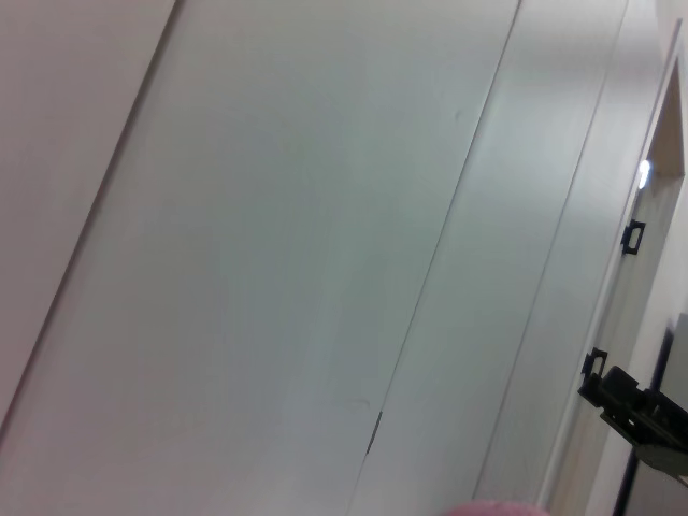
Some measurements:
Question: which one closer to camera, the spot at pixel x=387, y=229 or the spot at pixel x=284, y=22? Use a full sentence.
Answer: Comparing the spot at pixel x=387, y=229 with the spot at pixel x=284, y=22, the nearer to the camera is the spot at pixel x=284, y=22.

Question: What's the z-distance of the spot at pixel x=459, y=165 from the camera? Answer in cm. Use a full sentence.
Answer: From where the picture was taken, the spot at pixel x=459, y=165 is about 55.1cm away.

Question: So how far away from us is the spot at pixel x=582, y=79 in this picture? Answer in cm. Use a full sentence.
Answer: The distance from the camera to the spot at pixel x=582, y=79 is 74.0cm.

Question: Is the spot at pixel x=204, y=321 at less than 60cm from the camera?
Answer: Yes.

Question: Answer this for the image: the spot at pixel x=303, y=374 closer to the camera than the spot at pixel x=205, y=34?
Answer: No.

